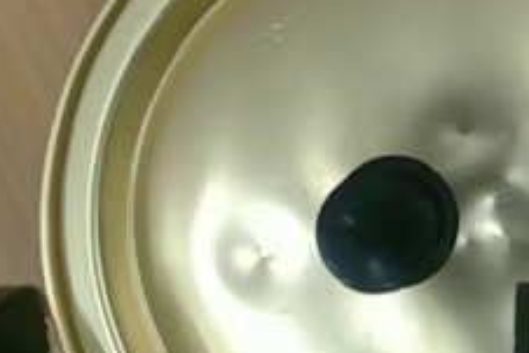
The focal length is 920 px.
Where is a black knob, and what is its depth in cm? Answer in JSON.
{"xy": [387, 227], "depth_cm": 17.1}
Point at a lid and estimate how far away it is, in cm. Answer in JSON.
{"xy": [422, 75], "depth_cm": 20.3}
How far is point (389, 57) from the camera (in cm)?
20.6
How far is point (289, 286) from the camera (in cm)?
20.3
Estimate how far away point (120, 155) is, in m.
0.21
